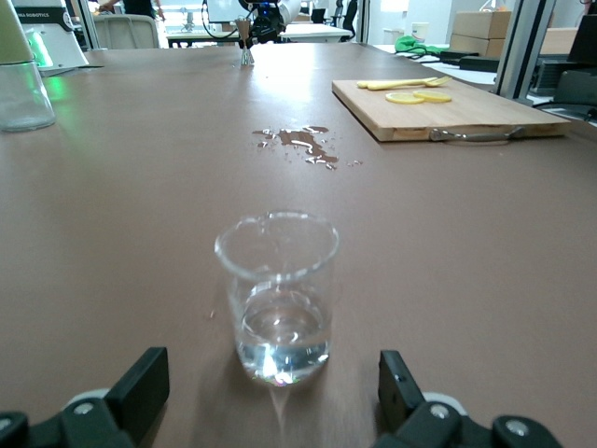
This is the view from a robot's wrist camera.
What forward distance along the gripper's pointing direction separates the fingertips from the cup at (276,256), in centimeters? 7.4 centimeters
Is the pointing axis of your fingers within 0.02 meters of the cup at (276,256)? no
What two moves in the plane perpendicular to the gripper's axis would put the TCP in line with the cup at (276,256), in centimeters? left: 0.4 centimeters / up: 3.2 centimeters
